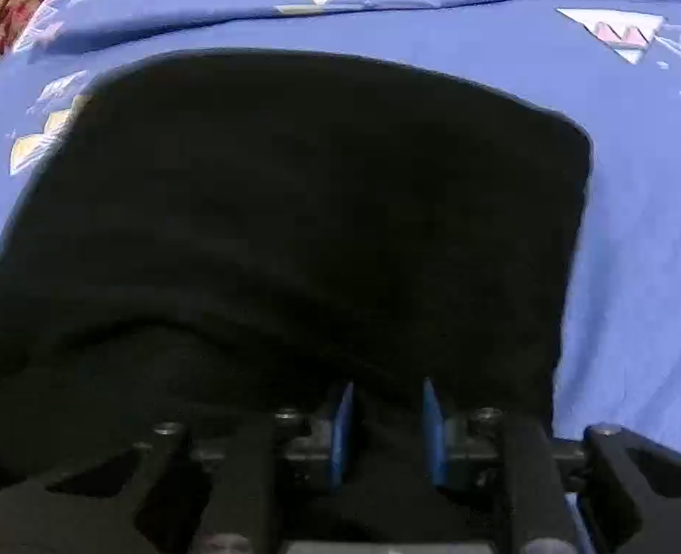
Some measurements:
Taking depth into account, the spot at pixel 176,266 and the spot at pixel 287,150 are 0.048 m apart.
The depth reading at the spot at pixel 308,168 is 0.156 m.
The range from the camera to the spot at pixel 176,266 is 0.139 m.
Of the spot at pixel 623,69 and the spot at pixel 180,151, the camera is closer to the spot at pixel 180,151.
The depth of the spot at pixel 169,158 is 0.160 m.
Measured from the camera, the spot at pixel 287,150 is 0.158 m away.
